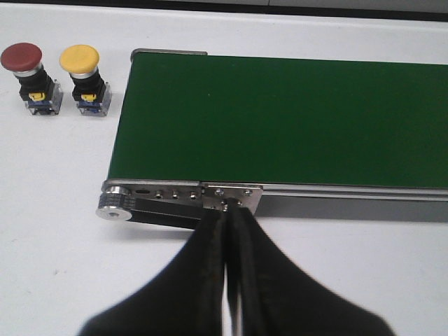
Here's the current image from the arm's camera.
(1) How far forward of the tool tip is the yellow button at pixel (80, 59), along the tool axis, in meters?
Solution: To be level with the yellow button at pixel (80, 59), the gripper must still advance 0.261 meters.
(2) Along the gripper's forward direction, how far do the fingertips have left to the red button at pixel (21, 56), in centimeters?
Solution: Depth-wise, along the approach, the red button at pixel (21, 56) lies in front of the fingers by 25.9 centimeters.
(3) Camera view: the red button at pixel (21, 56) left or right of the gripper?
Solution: The lateral correction needed for the red button at pixel (21, 56) is to the left.
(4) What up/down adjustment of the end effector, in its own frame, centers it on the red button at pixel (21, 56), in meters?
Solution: The TCP, moving up or down in the gripper's own frame to center on the red button at pixel (21, 56), needs to go 0.042 meters up.
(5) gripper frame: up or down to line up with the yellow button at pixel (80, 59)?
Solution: To aim directly at the yellow button at pixel (80, 59), the end effector must shift, in its own frame, up.
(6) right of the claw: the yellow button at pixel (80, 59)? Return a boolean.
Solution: false
